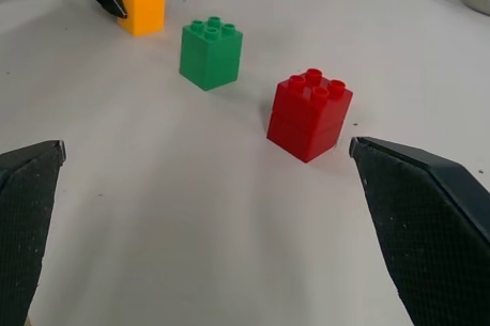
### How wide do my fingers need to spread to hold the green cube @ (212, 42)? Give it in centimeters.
4.4

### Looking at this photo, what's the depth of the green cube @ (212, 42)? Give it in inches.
11.4

